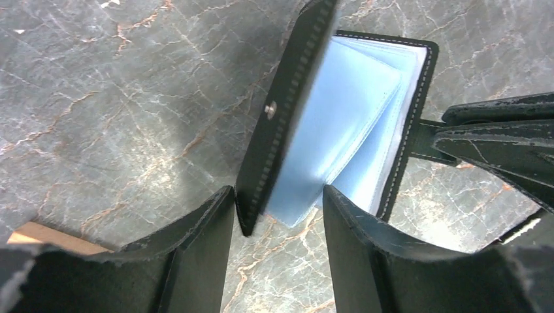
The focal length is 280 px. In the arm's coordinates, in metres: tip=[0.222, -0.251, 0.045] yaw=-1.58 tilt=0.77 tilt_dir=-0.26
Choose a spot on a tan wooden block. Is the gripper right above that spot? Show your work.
Tan wooden block: at (53, 238)
Spot straight below the gripper: (277, 192)
Gap right in the image: about -0.119 m
Gap up in the image: about -0.025 m
Image right, in the arm's axes = (cos(yaw), sin(yaw)) = (cos(-1.58), sin(-1.58)) = (-0.009, -1.000)
Image up, in the arm's axes = (-sin(yaw), cos(yaw)) = (1.000, -0.009)
Move = gap right * image right + gap up * image up = -0.119 * (-0.009, -1.000) + (-0.025) * (1.000, -0.009) = (-0.024, 0.119) m
Target = tip + move = (0.222, -0.251) + (-0.024, 0.119) = (0.198, -0.132) m
Distance to move = sqrt((-0.024)^2 + 0.119^2) = 0.121 m
Lined up (within 0.02 m)? 0.121 >= 0.02, so no
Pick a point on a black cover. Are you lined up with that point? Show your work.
Black cover: at (281, 124)
Spot straight below the gripper: (277, 192)
Gap right in the image: about -0.005 m
Gap up in the image: about 0.037 m
Image right, in the arm's axes = (cos(yaw), sin(yaw)) = (cos(-1.58), sin(-1.58)) = (-0.009, -1.000)
Image up, in the arm's axes = (-sin(yaw), cos(yaw)) = (1.000, -0.009)
Move = gap right * image right + gap up * image up = -0.005 * (-0.009, -1.000) + 0.037 * (1.000, -0.009) = (0.037, 0.005) m
Target = tip + move = (0.222, -0.251) + (0.037, 0.005) = (0.259, -0.246) m
Distance to move = sqrt(0.037^2 + 0.005^2) = 0.037 m
Lined up (within 0.02 m)? 0.037 >= 0.02, so no
